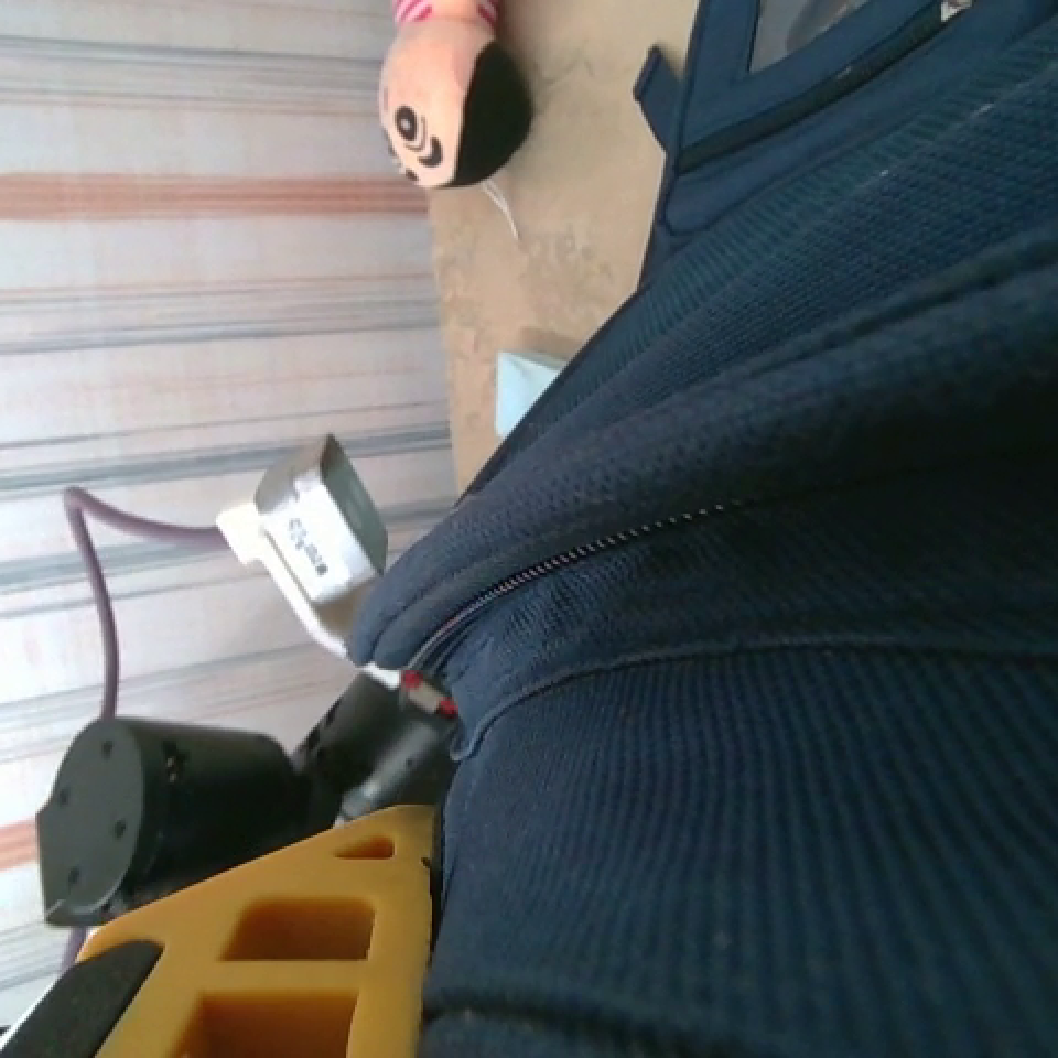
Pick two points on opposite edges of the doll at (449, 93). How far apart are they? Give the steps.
Actual size: about 9.7 cm
Edges: (380, 93), (527, 93)
Size in pixels = 527 - 380 = 147 px
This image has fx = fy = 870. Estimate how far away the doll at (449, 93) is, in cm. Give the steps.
Depth = focal length * actual size / size in pixels = 870 * 9.7 / 147 = 57.4 cm
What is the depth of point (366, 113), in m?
0.786
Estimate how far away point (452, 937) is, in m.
0.061
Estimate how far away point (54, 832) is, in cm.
27.1
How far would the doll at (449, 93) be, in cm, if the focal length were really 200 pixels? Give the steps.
Depth = focal length * actual size / size in pixels = 200 * 9.7 / 147 = 13.2 cm
